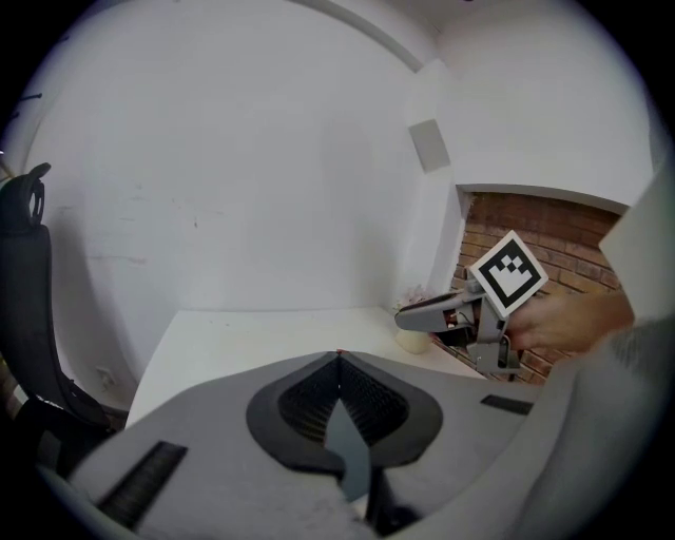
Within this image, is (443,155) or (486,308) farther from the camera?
(443,155)

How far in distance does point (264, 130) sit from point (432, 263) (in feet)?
2.68

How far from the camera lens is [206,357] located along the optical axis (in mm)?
261

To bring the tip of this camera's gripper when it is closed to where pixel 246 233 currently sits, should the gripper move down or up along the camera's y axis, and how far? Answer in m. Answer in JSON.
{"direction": "up", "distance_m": 0.162}

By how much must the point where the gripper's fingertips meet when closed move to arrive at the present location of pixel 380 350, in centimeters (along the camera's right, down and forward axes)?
(11.1, 18.8, 32.7)

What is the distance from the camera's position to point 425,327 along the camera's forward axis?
0.19m

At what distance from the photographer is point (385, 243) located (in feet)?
2.27

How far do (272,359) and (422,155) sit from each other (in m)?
1.02

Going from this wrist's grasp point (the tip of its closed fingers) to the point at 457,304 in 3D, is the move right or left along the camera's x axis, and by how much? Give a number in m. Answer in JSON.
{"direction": "right", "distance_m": 0.124}

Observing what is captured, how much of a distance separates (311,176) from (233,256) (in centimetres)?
35.1

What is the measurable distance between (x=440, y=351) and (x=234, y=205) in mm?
809

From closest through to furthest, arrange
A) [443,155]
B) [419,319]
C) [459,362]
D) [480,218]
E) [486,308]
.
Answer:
[486,308] < [419,319] < [459,362] < [443,155] < [480,218]

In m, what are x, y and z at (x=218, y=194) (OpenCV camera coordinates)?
(-0.342, -0.213, 0.359)

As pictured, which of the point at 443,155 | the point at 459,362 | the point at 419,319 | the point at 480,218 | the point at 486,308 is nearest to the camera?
the point at 486,308

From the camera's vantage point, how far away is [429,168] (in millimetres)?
663

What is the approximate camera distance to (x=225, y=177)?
35.4 cm

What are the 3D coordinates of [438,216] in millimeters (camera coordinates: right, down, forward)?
(452, -247, 648)

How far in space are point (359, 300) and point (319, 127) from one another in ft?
2.28

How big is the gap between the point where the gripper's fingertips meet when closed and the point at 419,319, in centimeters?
12.9

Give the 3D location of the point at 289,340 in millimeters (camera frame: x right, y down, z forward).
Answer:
(-139, 193, 404)

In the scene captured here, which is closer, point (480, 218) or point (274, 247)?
point (274, 247)

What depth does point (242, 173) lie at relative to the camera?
37.3 centimetres

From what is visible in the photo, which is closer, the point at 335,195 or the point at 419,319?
the point at 419,319

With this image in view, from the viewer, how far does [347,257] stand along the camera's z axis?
2.020 ft

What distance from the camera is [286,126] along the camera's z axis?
382mm

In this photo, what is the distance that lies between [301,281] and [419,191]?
71.9 cm

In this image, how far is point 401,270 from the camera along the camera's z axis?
792 millimetres
